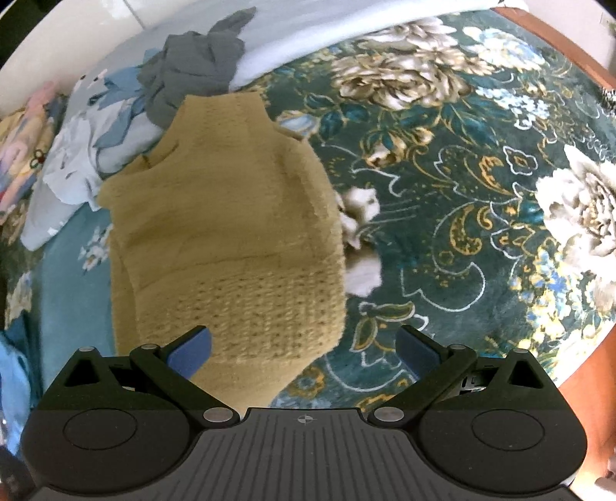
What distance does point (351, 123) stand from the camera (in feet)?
1.219

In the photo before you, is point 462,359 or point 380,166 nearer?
point 462,359

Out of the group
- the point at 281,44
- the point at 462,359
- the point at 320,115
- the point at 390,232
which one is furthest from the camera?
the point at 281,44

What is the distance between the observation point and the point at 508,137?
0.299 m

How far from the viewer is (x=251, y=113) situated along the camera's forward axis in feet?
1.333

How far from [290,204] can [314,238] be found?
0.059m

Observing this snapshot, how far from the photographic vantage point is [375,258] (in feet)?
0.982

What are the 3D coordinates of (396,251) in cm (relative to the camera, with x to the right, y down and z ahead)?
(9.7, -1.3, 29.5)

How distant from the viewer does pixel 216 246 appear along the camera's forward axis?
12.81 inches

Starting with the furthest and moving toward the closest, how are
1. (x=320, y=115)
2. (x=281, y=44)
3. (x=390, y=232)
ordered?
(x=281, y=44) → (x=320, y=115) → (x=390, y=232)

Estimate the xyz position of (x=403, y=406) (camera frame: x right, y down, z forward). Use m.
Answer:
(0.023, 0.034, 0.060)

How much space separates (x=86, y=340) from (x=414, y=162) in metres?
0.581

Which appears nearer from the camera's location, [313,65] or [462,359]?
[462,359]

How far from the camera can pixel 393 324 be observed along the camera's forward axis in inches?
10.70

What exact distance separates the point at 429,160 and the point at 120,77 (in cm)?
80.4

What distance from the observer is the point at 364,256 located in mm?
303

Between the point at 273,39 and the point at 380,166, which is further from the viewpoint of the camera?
the point at 273,39

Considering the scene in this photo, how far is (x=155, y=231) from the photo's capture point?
1.171 feet

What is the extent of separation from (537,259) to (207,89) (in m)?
0.542

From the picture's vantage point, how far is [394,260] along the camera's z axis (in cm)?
29.3

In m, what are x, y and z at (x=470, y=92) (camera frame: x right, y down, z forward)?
(0.261, -0.270, 0.341)

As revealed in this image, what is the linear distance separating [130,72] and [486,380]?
2.984 ft

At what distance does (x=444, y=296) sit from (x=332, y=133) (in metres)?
0.260
